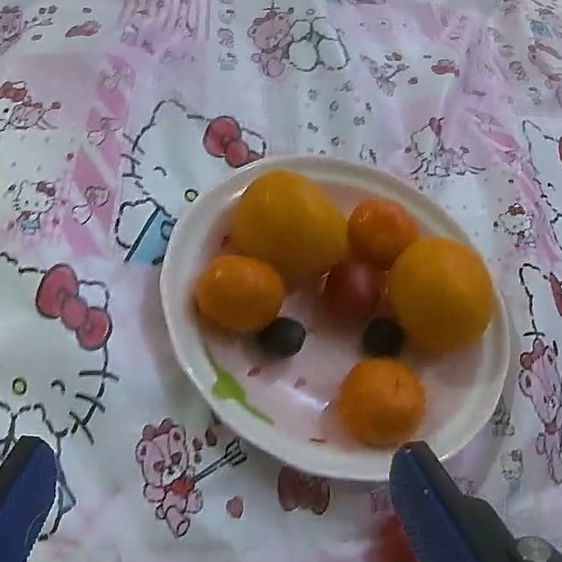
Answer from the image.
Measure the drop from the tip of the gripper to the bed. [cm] about 9.8 centimetres
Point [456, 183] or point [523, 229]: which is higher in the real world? point [523, 229]
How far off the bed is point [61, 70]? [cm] about 0.0 centimetres
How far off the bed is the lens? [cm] about 22.9 centimetres
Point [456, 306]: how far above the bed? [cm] about 3.9 centimetres
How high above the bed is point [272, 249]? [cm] about 2.0 centimetres
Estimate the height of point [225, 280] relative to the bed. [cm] about 2.3 centimetres
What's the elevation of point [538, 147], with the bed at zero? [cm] about 2.1 centimetres
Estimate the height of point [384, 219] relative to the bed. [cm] about 2.2 centimetres
